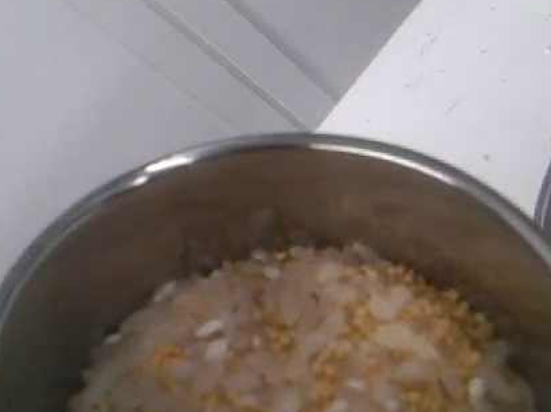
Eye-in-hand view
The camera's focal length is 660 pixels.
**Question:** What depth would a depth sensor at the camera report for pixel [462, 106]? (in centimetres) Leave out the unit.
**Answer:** 34.4

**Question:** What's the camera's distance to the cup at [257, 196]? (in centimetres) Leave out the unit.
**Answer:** 10.4

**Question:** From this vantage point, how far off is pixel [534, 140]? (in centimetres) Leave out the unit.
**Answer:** 31.1

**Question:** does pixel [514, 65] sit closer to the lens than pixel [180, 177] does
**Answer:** No

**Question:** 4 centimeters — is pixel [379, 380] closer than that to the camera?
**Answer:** No

